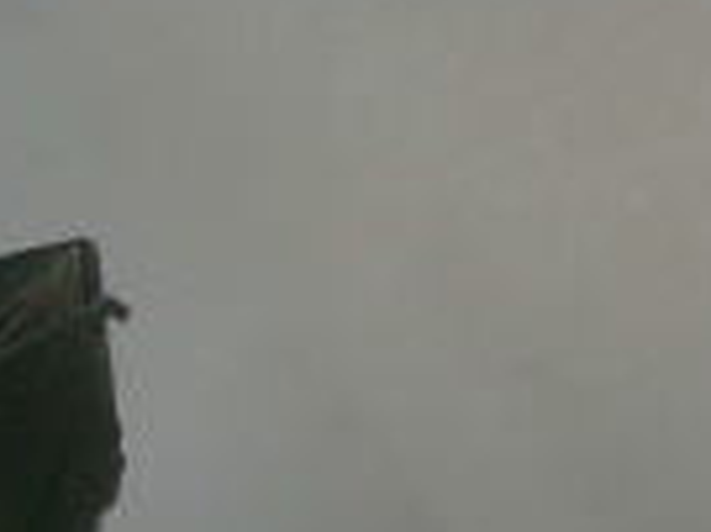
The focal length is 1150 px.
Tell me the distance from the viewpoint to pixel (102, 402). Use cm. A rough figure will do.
9
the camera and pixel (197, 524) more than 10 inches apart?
No
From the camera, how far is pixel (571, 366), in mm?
194
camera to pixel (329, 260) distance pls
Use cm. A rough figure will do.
22
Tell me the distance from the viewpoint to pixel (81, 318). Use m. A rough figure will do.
0.09
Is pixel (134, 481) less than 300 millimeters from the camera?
Yes
